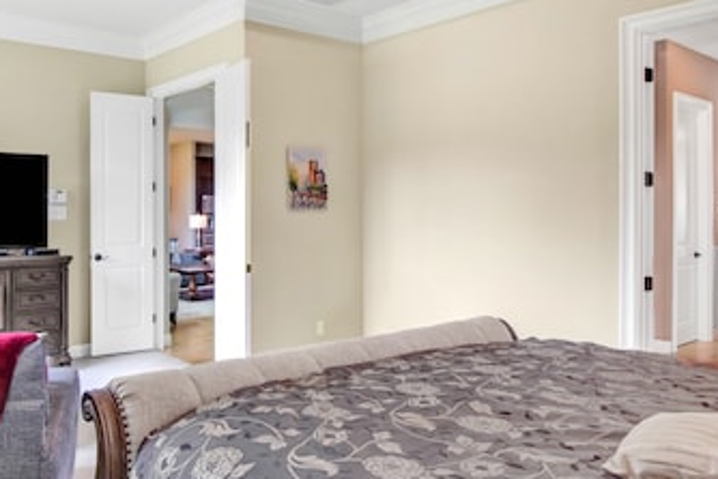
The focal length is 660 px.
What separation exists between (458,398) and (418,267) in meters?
3.16

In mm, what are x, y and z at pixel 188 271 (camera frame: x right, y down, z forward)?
(-2452, 455, 9112)

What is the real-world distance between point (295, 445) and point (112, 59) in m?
5.00

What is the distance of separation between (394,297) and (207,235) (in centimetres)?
718

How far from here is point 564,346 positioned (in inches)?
102

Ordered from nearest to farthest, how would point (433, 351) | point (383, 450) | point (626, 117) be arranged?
point (383, 450), point (433, 351), point (626, 117)

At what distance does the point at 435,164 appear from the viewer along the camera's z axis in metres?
4.86

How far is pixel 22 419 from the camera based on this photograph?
2017 millimetres

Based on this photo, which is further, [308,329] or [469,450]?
[308,329]

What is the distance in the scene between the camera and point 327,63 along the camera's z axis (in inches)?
201

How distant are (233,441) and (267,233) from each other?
11.0 feet

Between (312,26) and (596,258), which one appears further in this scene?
(312,26)

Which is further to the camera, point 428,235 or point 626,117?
point 428,235

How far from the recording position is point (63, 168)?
521 centimetres

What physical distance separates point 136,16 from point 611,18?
3.35 meters

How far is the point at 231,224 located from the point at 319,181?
78 cm

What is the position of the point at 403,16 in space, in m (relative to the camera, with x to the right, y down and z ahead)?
(0.30, -1.68, 4.98)

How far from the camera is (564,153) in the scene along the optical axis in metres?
4.23

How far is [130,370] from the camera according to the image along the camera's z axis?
4.94 metres

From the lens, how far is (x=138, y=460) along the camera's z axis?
1.51 meters

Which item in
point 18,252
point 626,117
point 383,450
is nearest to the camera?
point 383,450

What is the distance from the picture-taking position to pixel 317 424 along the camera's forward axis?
1.53 m

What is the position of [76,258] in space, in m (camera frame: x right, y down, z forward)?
(-2.40, 0.17, 5.30)
